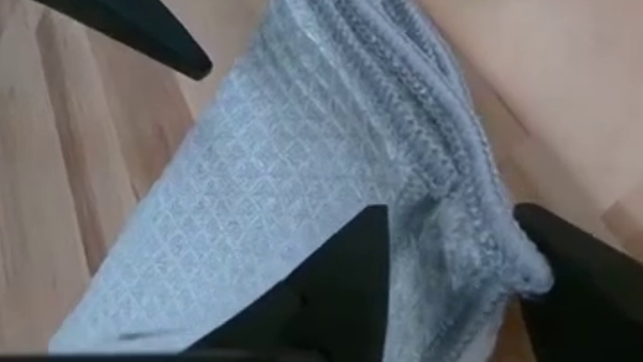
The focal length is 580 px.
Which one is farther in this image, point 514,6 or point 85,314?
point 85,314

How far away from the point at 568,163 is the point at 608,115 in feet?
0.036

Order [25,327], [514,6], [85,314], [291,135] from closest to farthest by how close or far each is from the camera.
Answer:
[514,6]
[291,135]
[85,314]
[25,327]

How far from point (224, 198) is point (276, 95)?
0.110 ft

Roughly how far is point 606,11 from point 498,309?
5.6cm

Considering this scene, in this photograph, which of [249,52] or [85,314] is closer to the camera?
[249,52]

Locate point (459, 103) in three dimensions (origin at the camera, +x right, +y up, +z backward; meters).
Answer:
(0.026, 0.015, -0.109)

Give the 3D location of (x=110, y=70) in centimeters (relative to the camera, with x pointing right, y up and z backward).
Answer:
(-8.6, 4.6, -25.1)

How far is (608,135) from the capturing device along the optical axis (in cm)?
9.7

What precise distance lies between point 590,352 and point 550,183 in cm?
3.9

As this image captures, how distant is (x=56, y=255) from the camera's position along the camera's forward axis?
0.886 ft

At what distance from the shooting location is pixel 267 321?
0.222 ft

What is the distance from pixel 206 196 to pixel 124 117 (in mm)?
86

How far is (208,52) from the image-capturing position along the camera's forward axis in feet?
0.636

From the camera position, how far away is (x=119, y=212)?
23.2cm

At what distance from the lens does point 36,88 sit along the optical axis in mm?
312

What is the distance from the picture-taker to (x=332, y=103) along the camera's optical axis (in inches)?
5.19

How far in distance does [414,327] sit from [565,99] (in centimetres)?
5.2

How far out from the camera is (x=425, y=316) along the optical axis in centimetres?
11.3

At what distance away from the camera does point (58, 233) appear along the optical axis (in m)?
0.272

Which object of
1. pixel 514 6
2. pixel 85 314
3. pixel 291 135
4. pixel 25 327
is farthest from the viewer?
pixel 25 327

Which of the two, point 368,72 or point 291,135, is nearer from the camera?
point 368,72

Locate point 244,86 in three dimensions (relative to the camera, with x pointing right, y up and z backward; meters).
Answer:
(-0.020, 0.025, -0.156)
